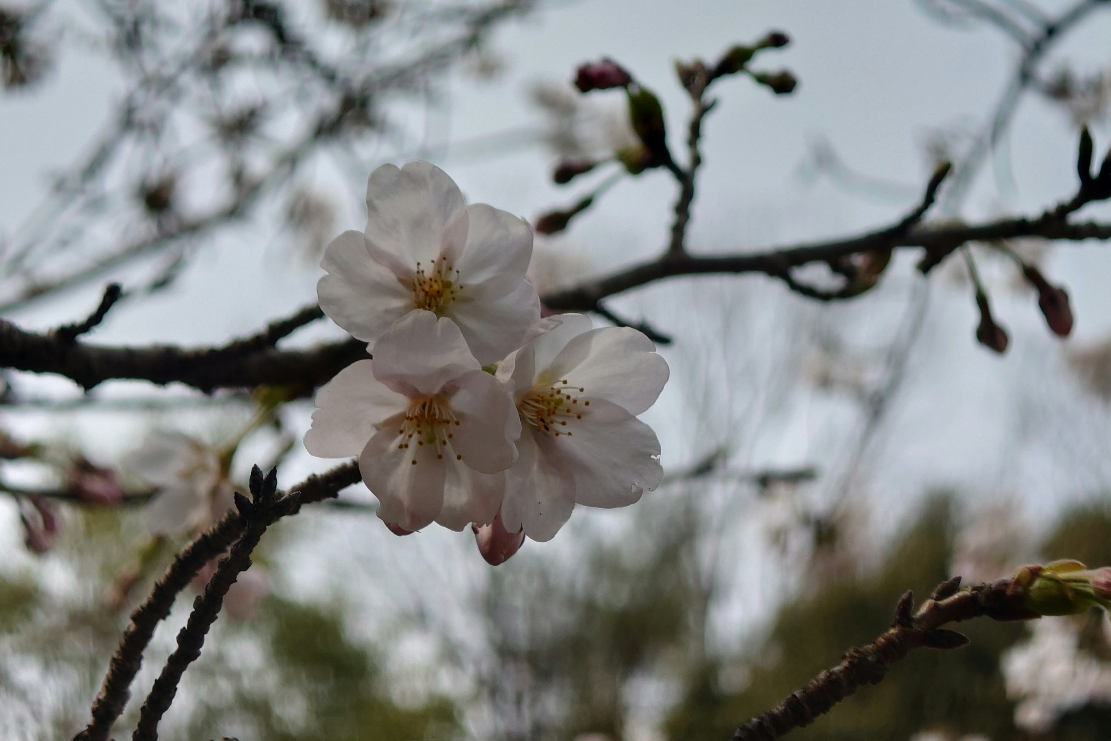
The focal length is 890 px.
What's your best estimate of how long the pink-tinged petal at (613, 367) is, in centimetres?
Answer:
1.8 cm
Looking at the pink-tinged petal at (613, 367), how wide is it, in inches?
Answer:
0.5 in
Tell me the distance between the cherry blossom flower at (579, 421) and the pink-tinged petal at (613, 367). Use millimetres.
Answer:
11 mm
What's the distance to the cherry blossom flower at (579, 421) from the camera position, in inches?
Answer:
5.8 in
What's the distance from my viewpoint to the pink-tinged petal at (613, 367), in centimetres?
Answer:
14.7 cm
